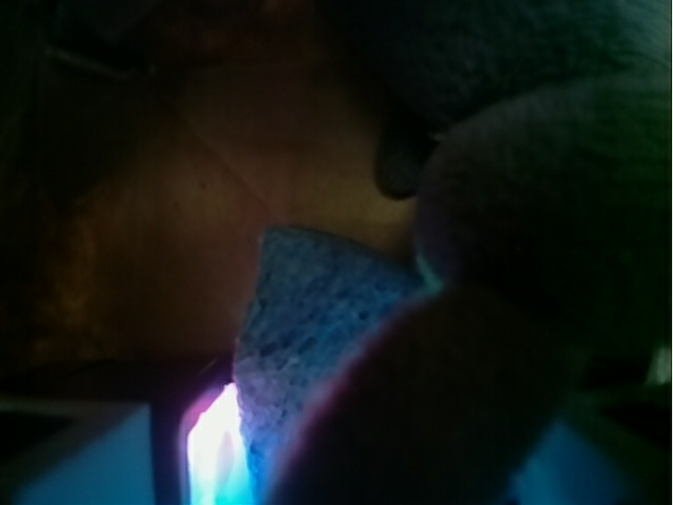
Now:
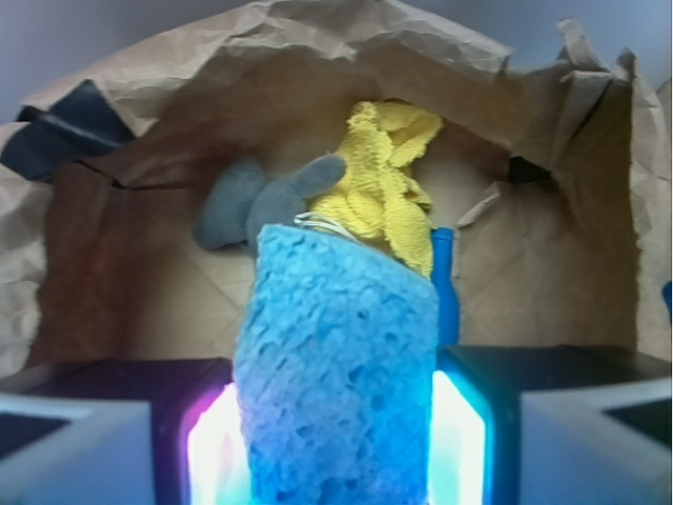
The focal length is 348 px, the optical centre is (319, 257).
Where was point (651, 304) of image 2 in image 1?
out of view
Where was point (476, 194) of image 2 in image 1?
out of view
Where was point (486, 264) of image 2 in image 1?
out of view
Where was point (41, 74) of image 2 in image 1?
out of view
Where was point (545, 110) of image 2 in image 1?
out of view
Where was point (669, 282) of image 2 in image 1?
out of view
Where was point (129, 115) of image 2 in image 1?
out of view
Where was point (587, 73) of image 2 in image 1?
out of view
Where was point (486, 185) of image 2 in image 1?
out of view
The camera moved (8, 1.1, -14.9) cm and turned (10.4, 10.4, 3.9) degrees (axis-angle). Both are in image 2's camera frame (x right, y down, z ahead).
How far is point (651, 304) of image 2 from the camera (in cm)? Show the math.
In image 1: out of view, so can't triangulate
Depth ≈ 8.7 cm
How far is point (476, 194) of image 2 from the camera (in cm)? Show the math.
In image 1: out of view, so can't triangulate
Depth ≈ 19.9 cm
